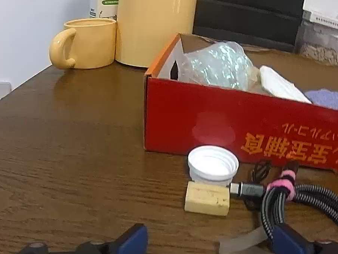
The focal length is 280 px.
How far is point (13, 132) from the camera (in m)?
0.244
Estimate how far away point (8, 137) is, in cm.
23.5
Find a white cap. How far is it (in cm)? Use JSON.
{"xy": [212, 164], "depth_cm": 22.2}
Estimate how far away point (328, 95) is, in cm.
34.6
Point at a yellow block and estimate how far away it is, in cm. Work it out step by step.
Pixel: (208, 203)
Edges: (185, 196), (229, 202)
Size in the image = sqrt((229 - 185)**2 + (202 - 196)**2) = 44 px
Real size ~ 3.1 cm
Distance from the camera = focal length * real size / size in the image = 280 * 3.1 / 44 = 19.7 cm
